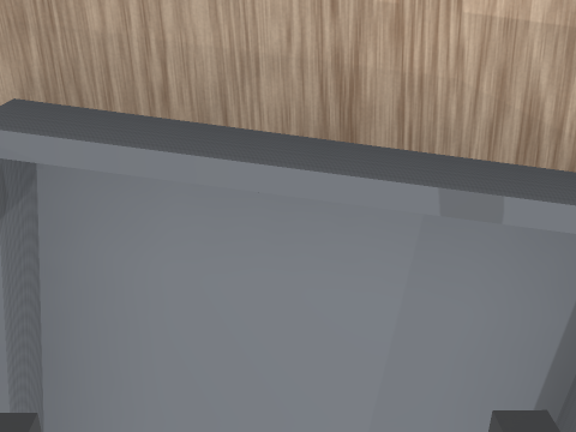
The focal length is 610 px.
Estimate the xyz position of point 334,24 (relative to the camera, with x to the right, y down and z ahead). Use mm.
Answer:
(12, -49, 156)

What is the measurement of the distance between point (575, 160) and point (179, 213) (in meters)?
0.111

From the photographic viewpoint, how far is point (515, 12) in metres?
0.155

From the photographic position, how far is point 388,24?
0.156 m

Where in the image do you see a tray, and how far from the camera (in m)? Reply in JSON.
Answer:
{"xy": [292, 281], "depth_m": 0.183}

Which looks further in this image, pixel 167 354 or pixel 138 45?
pixel 167 354

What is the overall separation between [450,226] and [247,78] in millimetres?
71

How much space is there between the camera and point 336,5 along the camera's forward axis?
0.507ft

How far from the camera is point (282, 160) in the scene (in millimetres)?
147

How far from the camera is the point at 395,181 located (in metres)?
0.144

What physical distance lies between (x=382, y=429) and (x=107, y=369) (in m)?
0.094

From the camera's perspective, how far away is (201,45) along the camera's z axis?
0.519 feet

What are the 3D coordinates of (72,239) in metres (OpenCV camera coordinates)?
(-0.064, 0.007, 0.178)

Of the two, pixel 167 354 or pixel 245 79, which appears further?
pixel 167 354

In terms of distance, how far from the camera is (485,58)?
6.29 inches

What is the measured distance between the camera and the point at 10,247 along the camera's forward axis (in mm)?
157

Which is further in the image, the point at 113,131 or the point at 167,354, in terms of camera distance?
the point at 167,354

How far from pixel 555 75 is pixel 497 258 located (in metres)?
0.053
